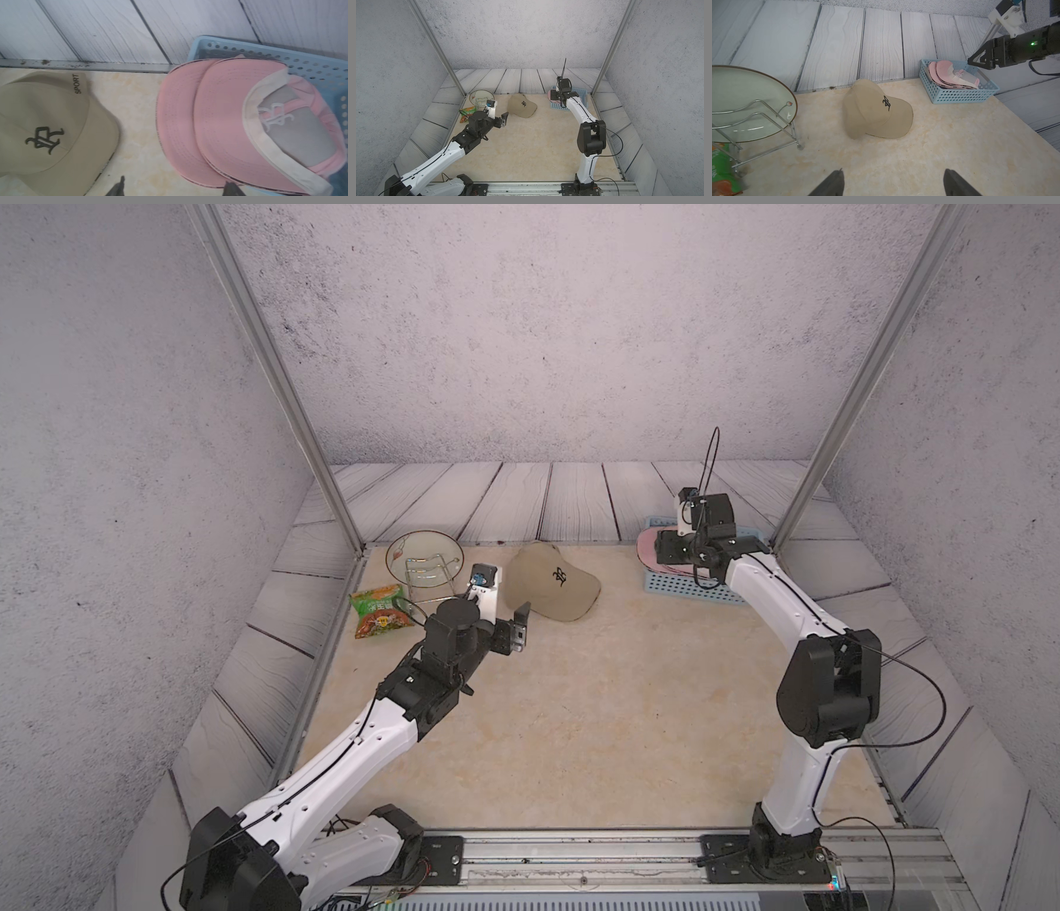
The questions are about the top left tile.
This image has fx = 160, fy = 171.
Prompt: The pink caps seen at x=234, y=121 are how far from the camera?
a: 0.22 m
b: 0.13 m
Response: a

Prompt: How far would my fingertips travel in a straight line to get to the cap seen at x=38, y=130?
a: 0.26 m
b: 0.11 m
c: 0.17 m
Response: a

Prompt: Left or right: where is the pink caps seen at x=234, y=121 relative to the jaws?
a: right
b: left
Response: a

